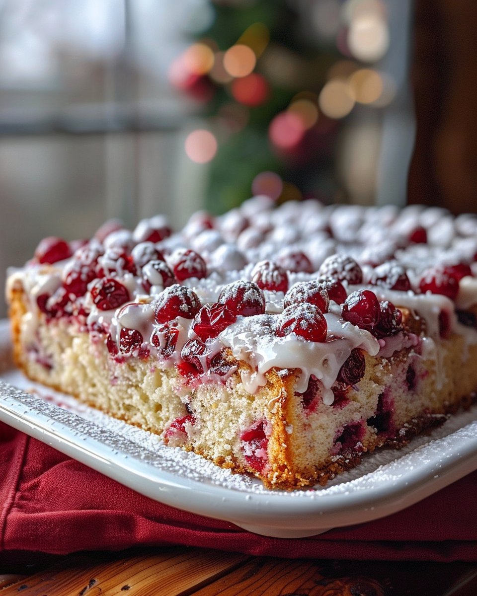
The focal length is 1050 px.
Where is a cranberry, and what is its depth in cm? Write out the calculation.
Position in the image: (303, 322)
Edge pixels: (278, 318), (327, 326)
Apparent span = √((327 − 278)² + (326 − 318)²) = 50 px
Physical span ≈ 1.5 cm
Distance from the camera = focal length × physical span / apparent span = 1050 × 1.5 / 50 = 31.5 cm
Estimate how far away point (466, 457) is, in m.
0.31
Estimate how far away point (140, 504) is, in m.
0.32
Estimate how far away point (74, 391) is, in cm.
37.7
